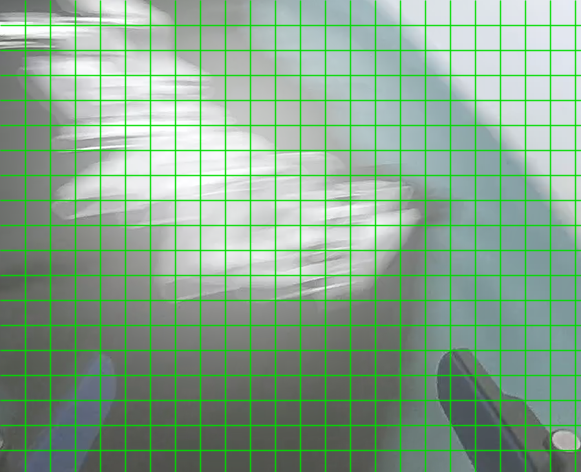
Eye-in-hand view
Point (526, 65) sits 76.7 centimeters from the camera.
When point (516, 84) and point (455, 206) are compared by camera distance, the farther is point (516, 84).
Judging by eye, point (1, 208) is 17.2 centimeters from the camera.
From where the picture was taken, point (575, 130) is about 77.2 centimeters away.
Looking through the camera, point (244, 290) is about 24.8 centimeters away.
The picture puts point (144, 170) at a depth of 24.0 centimeters.
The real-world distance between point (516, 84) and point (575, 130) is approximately 17.2 centimeters.
